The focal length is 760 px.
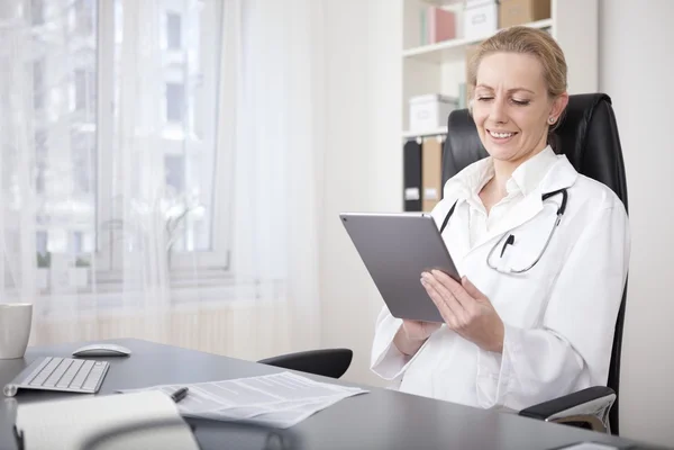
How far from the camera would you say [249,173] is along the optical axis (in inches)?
124

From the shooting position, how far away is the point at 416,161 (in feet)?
11.2

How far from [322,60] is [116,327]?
5.02 feet

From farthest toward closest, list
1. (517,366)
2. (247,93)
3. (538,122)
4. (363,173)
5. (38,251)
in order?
(363,173)
(247,93)
(38,251)
(538,122)
(517,366)

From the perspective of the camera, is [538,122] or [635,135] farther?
[635,135]

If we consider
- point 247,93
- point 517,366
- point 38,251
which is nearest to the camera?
point 517,366

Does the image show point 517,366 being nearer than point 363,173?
Yes

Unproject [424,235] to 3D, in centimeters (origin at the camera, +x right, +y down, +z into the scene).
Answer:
(14, 2, 127)

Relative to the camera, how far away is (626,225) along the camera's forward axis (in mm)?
1526

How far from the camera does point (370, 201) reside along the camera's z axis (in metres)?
3.75

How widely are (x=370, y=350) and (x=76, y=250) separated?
1.54 m

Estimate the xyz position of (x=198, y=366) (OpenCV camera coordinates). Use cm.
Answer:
(-23, 24, 129)

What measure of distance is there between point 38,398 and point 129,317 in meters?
1.73

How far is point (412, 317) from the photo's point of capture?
150 cm

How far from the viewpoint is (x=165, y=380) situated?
3.78 ft

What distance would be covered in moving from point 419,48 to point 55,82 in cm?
160

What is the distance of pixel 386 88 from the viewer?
3654mm

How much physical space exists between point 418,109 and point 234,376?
2.43m

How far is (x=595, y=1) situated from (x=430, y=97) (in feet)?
2.53

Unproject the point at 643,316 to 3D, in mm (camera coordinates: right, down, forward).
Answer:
(1177, 352, 2936)

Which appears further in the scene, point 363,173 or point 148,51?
point 363,173

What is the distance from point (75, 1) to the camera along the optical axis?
8.78 ft

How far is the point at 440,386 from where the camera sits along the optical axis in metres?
1.56
